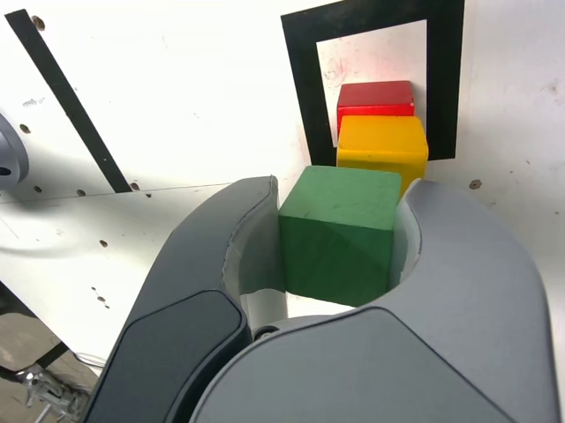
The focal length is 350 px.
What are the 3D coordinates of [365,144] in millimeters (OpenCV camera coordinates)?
(39, -31, 158)

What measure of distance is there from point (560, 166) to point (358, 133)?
0.495 feet

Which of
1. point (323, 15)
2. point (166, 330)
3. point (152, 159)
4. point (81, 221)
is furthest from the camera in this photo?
point (81, 221)

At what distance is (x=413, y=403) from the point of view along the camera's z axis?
0.161ft

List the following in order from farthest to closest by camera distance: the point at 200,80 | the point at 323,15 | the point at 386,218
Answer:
the point at 200,80 → the point at 323,15 → the point at 386,218

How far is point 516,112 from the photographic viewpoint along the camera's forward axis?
0.204 metres

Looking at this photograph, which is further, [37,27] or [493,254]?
[37,27]

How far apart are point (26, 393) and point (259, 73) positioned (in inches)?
153.07

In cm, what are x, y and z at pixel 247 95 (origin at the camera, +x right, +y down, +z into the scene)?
(-2.2, -8.0, 23.5)

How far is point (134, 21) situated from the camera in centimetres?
22.0

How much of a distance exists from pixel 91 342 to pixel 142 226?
0.323 meters

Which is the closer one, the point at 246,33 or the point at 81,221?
the point at 246,33

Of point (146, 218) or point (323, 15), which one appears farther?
point (146, 218)

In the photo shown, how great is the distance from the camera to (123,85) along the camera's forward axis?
250 millimetres

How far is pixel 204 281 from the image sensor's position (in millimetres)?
78

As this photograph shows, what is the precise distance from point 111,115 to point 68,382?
11.590 feet

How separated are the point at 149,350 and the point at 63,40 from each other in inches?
10.26

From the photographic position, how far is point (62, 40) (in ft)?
0.785

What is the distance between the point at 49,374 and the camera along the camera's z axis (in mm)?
2808

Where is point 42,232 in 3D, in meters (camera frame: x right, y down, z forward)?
(-0.267, 0.023, 0.385)

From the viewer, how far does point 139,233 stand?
35.0 centimetres

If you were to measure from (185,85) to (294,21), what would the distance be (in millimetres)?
87

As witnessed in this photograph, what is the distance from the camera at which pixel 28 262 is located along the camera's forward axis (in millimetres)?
433
